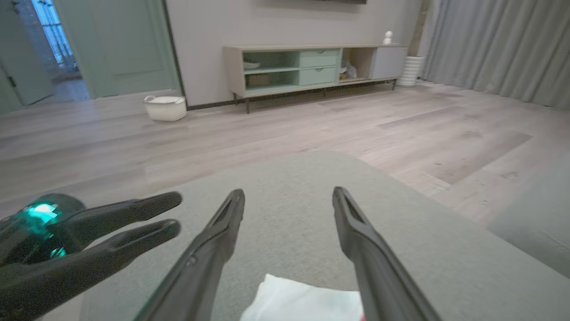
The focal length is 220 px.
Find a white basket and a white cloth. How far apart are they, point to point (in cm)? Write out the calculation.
White basket: pixel (164, 107), depth ≈ 171.6 cm
White cloth: pixel (303, 302), depth ≈ 18.6 cm
Gap in the image plane ≈ 117.3 cm
Depth gap = 171.6 - 18.6 = 153.0 cm
Straight-line distance = sqrt(gap in the image plane^2 + depth gap^2) = sqrt(117.3^2 + 153.0^2) = 192.8 cm
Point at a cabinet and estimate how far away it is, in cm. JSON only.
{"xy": [311, 66], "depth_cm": 194.9}
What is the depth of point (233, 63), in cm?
179.1
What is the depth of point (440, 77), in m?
3.06
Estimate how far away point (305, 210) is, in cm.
31.5
